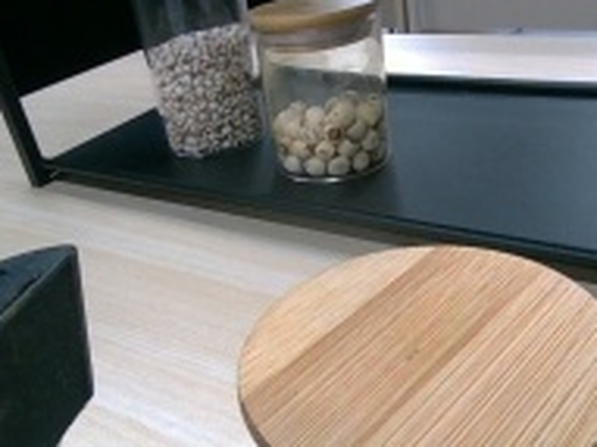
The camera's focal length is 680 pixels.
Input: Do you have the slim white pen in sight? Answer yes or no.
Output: no
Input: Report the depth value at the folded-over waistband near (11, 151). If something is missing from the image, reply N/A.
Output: N/A
Input: Distance, pixel (132, 220) to the jar near (436, 439)? If something is missing from the image, reply N/A.
Output: Roughly 304 mm.
Input: Give a pixel on a flat wooden lid, and its distance along the optical axis in millimeters. If something is missing from the image, reply N/A.
Output: (436, 373), 134 mm
